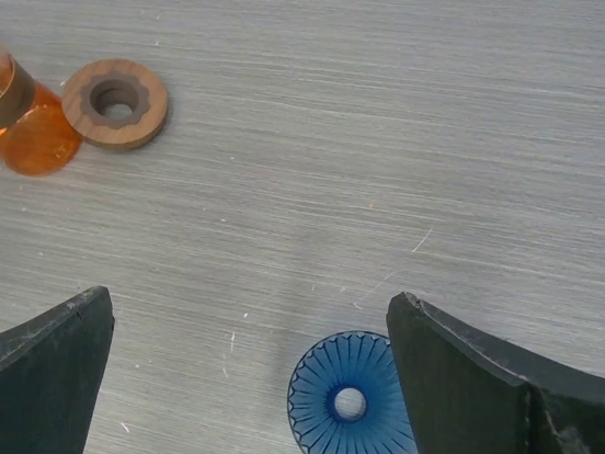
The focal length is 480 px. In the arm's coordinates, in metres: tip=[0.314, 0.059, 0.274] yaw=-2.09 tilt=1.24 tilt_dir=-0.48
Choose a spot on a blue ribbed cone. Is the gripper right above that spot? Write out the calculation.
Blue ribbed cone: at (362, 450)
Going straight down, the gripper lands at: (292, 377)
Offset right in the image ≈ 0.049 m
Offset up in the image ≈ -0.054 m
Image right, in the arm's axes = (cos(yaw), sin(yaw)) = (cos(-2.09), sin(-2.09)) = (-0.496, -0.868)
Image up, in the arm's axes = (-sin(yaw), cos(yaw)) = (0.868, -0.496)
Move = offset right × image right + offset up × image up = 0.049 × (-0.496, -0.868) + (-0.054) × (0.868, -0.496) = (-0.071, -0.016) m
Target = tip + move = (0.314, 0.059) + (-0.071, -0.016) = (0.243, 0.043) m
Distance to move = √((-0.071)² + (-0.016)²) = 0.073 m
Lined up (within 0.02 m)? 0.073 ≥ 0.02, so no
